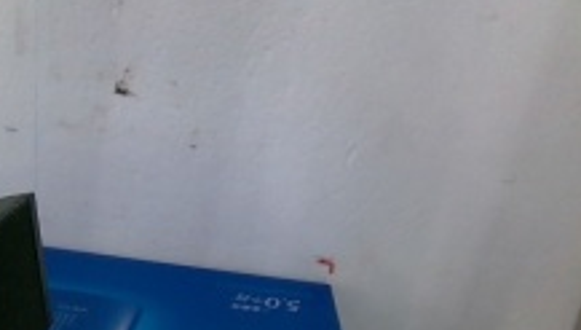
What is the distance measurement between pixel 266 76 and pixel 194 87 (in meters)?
0.034

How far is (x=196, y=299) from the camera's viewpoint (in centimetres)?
26.7

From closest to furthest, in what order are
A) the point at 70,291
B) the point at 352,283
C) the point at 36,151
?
the point at 70,291, the point at 36,151, the point at 352,283

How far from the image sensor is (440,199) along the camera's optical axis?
298mm

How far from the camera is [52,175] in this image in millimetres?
282

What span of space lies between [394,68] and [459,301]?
132mm

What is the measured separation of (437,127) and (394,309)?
10.1cm

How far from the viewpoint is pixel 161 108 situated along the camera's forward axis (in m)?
0.277

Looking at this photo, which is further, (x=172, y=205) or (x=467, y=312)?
(x=467, y=312)

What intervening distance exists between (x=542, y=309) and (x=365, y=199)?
0.394 feet

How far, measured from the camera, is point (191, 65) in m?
0.273

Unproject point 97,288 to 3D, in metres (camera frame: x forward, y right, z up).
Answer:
(0.261, -0.089, -0.057)

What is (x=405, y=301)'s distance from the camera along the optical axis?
0.313m

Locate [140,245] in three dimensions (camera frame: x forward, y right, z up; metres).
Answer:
(0.295, -0.077, -0.041)

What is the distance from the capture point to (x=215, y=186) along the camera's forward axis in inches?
11.37

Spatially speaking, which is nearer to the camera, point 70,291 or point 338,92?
point 70,291

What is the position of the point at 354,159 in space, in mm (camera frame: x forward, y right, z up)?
(290, 31, 2)

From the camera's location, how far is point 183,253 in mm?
297

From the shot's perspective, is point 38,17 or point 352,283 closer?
point 38,17

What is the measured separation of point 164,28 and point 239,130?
0.058 meters

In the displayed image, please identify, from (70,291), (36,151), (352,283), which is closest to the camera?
(70,291)

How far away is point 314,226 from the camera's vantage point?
0.977ft

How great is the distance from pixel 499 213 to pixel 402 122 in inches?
2.82
